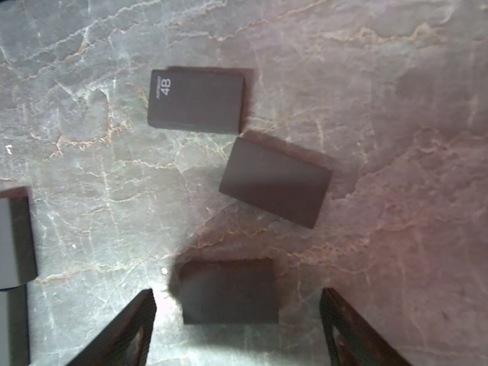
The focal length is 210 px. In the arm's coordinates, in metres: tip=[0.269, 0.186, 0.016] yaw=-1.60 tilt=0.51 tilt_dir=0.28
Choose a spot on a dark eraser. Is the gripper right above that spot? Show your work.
Dark eraser: pixel (228, 292)
Where the gripper would land: (238, 303)
Offset right in the image: about -0.004 m
Offset up in the image: about 0.005 m
Image right, in the arm's axes = (cos(yaw), sin(yaw)) = (cos(-1.60), sin(-1.60)) = (-0.029, -1.000)
Image up, in the arm's axes = (-sin(yaw), cos(yaw)) = (1.000, -0.029)
Move = offset right * image right + offset up * image up = -0.004 * (-0.029, -1.000) + 0.005 * (1.000, -0.029) = (0.005, 0.004) m
New position = tip + move = (0.269, 0.186) + (0.005, 0.004) = (0.274, 0.190) m
Distance to move = sqrt(0.005^2 + 0.004^2) = 0.006 m
Lined up (within 0.02 m)? 0.006 < 0.02, so yes
